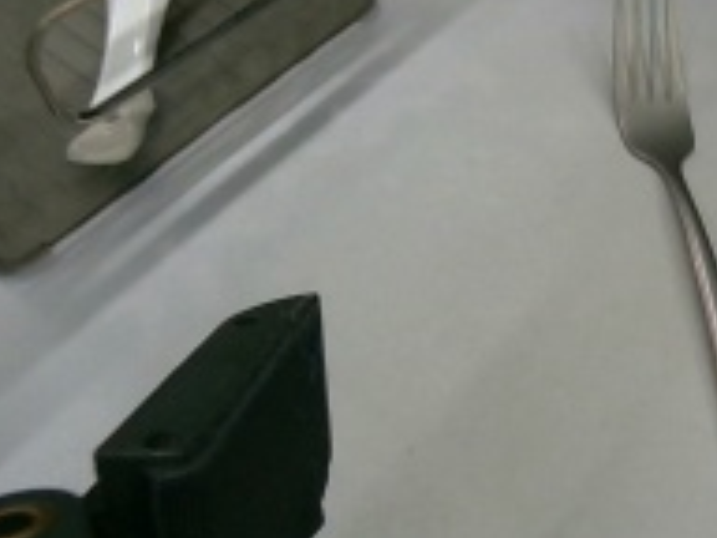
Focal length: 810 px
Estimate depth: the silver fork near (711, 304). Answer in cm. It's 20.9 cm away.
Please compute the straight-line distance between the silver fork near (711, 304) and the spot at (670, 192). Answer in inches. 1.6 in
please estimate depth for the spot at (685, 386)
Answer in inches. 7.8 in, roughly.
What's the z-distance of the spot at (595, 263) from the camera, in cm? It's 22.2 cm away.
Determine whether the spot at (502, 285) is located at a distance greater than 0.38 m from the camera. nope
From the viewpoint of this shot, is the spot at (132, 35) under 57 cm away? yep
